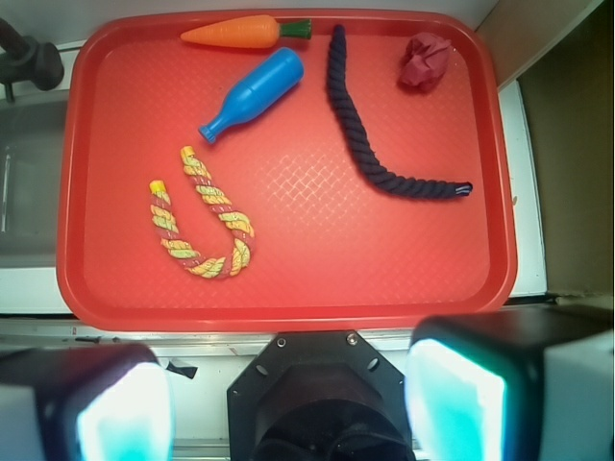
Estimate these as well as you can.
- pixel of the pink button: not found
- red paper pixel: (426, 59)
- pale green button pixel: no pale green button visible
